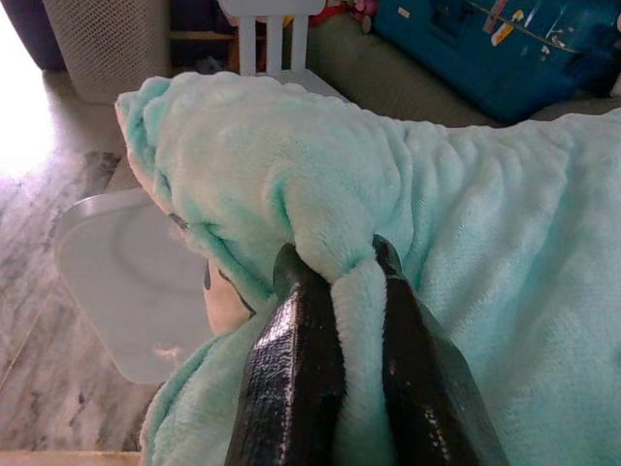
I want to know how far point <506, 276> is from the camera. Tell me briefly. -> About 4.2 inches.
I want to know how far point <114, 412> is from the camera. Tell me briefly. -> About 30.5 inches.
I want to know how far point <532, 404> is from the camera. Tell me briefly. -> About 3.1 inches.
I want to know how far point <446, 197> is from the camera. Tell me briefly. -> About 5.1 inches.
